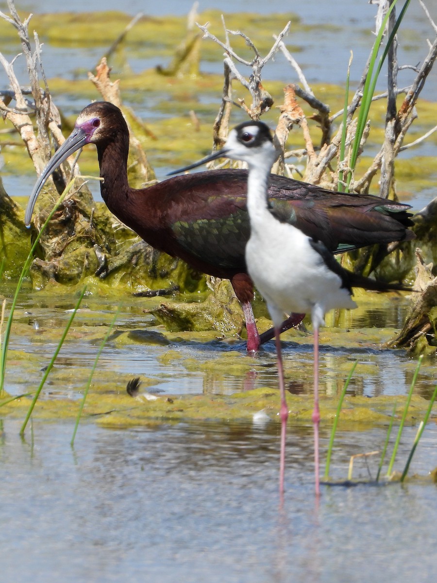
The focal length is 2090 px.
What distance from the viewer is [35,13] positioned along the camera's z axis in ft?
198

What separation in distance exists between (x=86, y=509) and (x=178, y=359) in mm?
5129

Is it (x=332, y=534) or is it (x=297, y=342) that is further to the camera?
(x=297, y=342)

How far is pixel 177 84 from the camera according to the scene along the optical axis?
128 feet

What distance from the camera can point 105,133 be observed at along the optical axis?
13.9 metres

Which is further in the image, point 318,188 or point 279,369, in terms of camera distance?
point 318,188

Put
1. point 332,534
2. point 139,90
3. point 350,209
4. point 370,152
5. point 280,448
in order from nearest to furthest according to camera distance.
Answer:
point 332,534 < point 280,448 < point 350,209 < point 370,152 < point 139,90

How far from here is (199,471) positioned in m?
7.82

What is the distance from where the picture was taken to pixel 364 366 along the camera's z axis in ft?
39.4

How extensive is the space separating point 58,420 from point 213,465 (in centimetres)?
127

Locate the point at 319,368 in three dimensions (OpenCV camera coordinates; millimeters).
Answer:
(576, 438, 11898)

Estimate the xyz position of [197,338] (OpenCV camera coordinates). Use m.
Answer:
(-0.13, 0.30, 13.54)

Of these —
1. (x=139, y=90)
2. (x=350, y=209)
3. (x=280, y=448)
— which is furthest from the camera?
(x=139, y=90)

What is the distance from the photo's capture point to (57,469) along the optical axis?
25.5ft

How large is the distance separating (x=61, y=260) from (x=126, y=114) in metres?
3.61

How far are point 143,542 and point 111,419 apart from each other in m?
2.72

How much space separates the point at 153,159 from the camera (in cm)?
2606

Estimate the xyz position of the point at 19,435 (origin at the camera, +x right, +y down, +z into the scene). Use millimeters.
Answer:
(-813, 585, 8531)

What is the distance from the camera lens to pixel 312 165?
51.6 feet

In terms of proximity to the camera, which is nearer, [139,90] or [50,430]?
[50,430]

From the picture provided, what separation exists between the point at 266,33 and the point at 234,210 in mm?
39173

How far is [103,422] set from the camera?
356 inches

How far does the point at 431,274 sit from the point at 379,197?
23.5 inches
